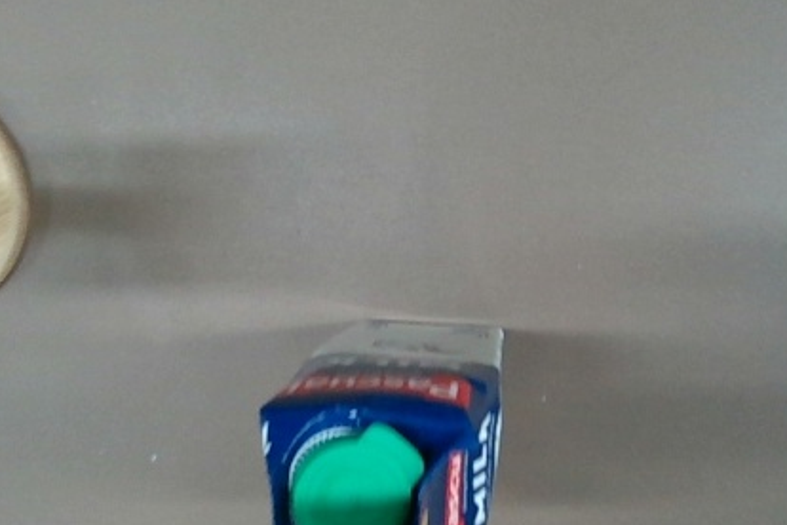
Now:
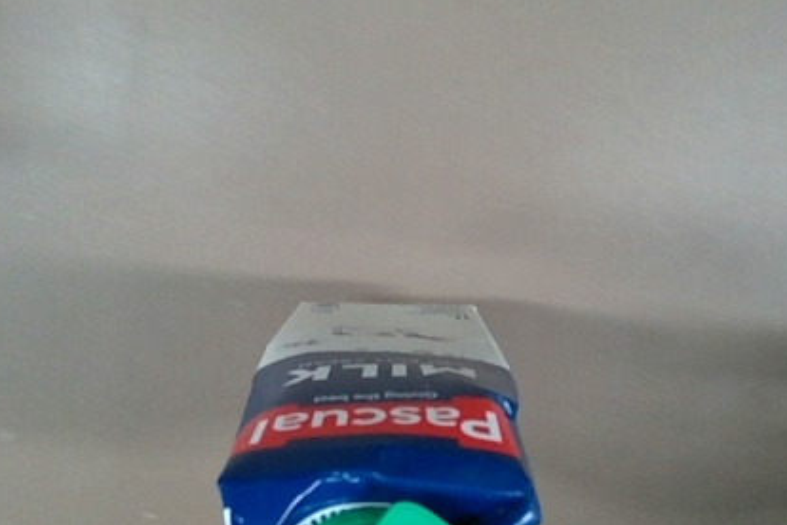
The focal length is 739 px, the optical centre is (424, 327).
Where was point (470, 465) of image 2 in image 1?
moved
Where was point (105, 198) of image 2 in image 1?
[409, 312]
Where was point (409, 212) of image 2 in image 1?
[707, 286]
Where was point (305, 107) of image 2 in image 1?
[594, 199]
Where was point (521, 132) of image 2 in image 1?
out of view
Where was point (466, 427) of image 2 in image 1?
moved
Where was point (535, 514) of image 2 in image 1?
moved
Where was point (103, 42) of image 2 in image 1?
[398, 168]
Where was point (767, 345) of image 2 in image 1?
out of view
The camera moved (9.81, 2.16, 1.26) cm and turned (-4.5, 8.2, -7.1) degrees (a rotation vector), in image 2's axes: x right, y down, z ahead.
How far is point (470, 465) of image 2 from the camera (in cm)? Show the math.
Same point in image 1: it moved, so can't triangulate
Depth ≈ 13.5 cm
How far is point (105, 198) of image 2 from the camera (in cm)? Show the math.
Same point in image 1: (409, 312)
Lens distortion: small
Without the rotation = (409, 312) rotated by (4.5, -8.2, 7.1) degrees = (308, 245)
Disparity in x = 308 - 105 = 203 px
Pixels from centre = 308 - 424 = -116 px
Depth = (focal length · move right - pixels from centre · move ahead) / disparity = (739 · 9.81 - (-116) · 1.26) / 203 = (7249.59 - (-146.16)) / 203 = 7395.75 / 203 = 36.4 cm
